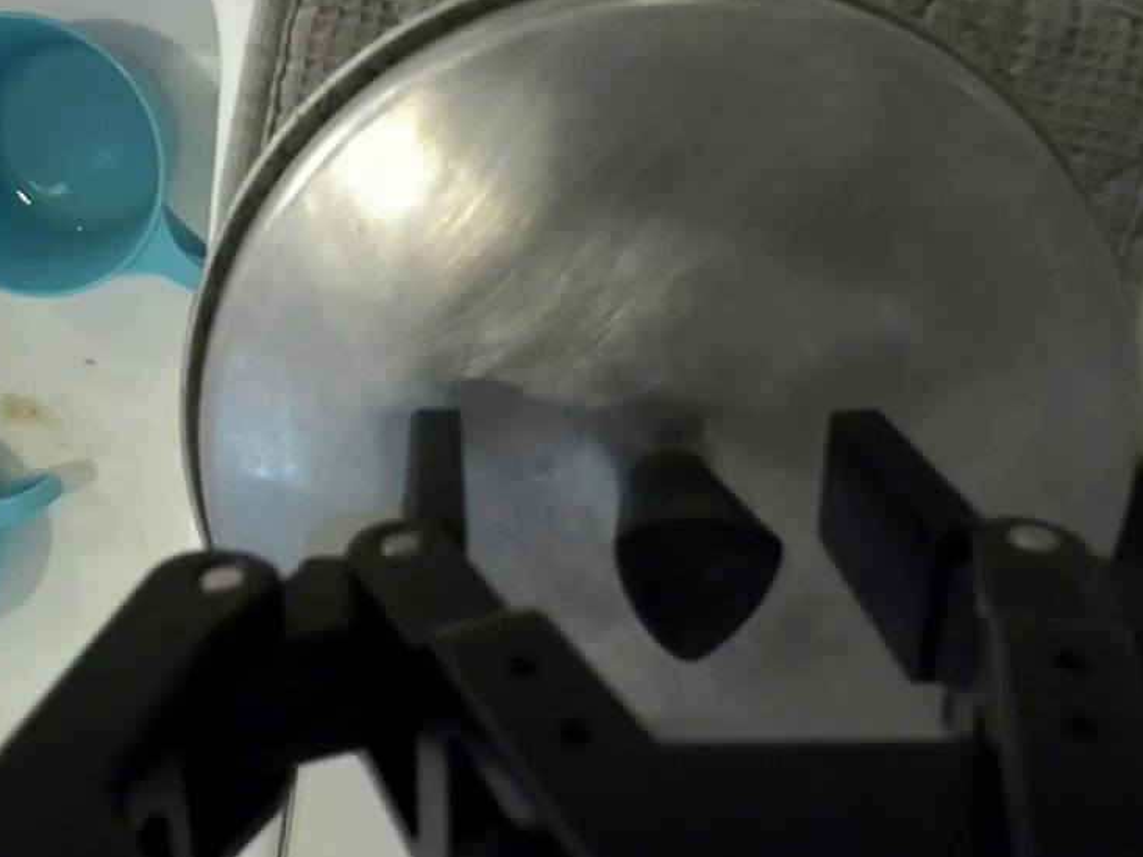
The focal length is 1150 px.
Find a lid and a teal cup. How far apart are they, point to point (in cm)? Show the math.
Lid: at (675, 224), depth: about 17.4 cm
Teal cup: at (30, 114), depth: about 43.1 cm
Difference in the image plane: about 20.1 cm
Depth difference = 43.1 - 17.4 = 25.7 cm
Total distance = sqrt(difference in the image plane^2 + depth difference^2) = sqrt(20.1^2 + 25.7^2) = 32.6 cm
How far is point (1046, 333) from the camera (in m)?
0.179
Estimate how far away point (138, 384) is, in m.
0.483
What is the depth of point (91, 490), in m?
0.499
